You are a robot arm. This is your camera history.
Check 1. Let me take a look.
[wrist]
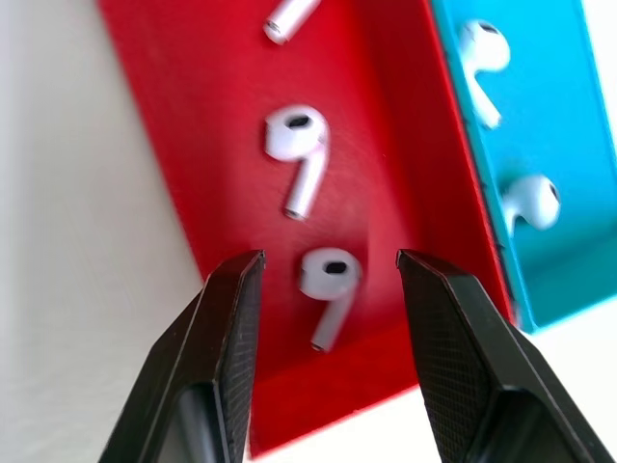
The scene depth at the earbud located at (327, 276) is one hundred twenty-three millimetres.
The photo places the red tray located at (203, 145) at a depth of one hundred eighteen millimetres.
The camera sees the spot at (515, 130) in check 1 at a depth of one hundred forty-six millimetres.
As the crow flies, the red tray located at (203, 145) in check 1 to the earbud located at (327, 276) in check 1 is fifty-six millimetres.
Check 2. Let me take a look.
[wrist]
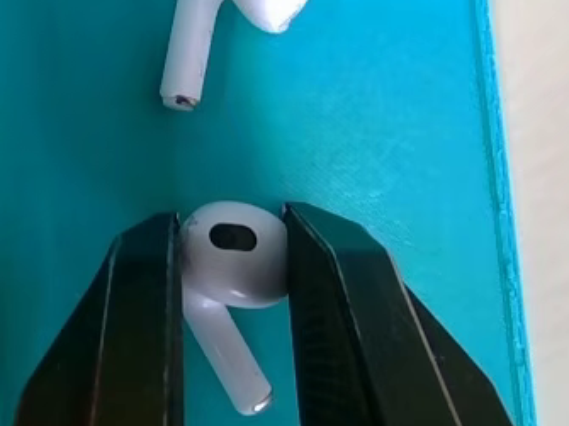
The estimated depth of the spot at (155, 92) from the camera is one hundred six millimetres.
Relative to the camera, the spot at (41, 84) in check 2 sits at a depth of one hundred two millimetres.
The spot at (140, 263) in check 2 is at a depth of seventy-seven millimetres.
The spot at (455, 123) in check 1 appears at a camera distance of one hundred ten millimetres.
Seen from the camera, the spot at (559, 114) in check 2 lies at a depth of one hundred twenty-one millimetres.
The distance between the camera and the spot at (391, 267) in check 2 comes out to seventy-nine millimetres.
